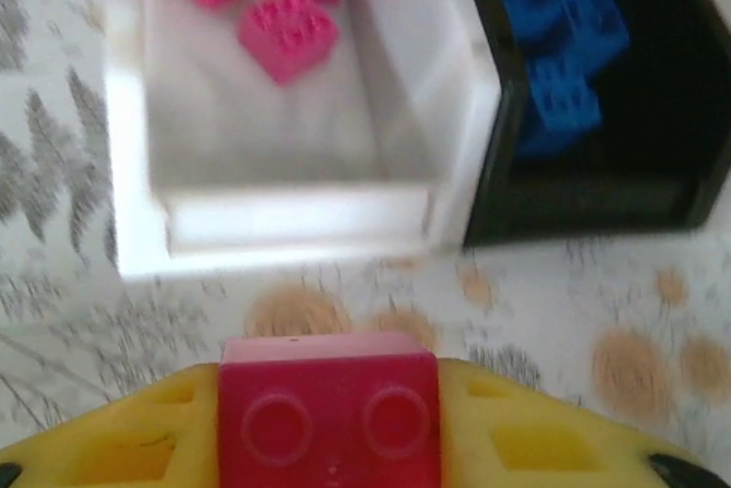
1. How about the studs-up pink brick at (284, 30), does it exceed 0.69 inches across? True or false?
true
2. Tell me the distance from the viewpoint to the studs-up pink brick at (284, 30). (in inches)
9.6
